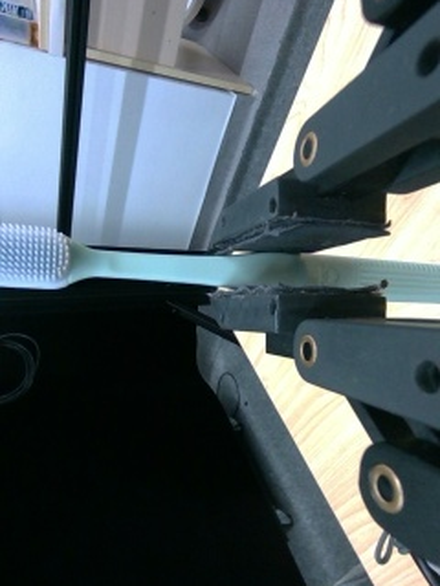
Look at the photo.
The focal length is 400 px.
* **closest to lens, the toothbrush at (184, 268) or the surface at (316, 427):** toothbrush at (184, 268)
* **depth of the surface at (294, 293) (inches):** 3.1
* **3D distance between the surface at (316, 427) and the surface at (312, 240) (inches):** 15.2
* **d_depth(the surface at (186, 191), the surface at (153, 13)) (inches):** 16.8
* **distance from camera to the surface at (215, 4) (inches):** 69.0
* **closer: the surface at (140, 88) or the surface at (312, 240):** surface at (312, 240)
